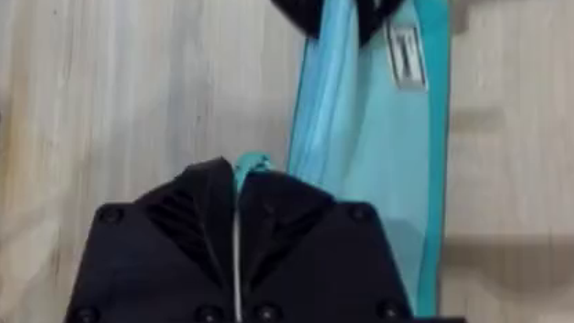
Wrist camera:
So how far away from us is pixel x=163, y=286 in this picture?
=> ~13.2 centimeters
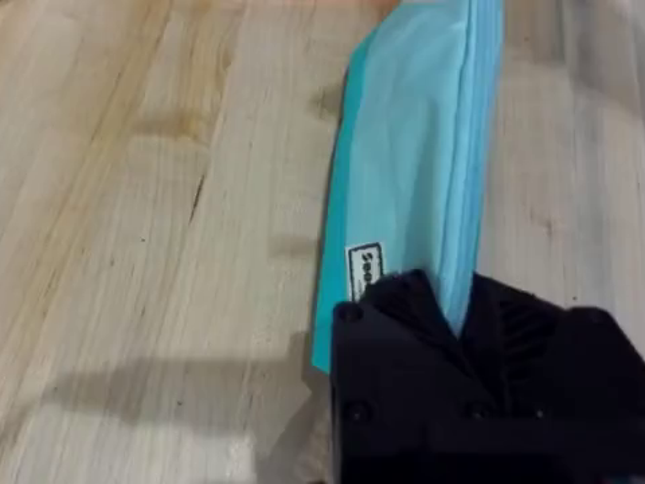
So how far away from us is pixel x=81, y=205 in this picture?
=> ~26.6 centimeters
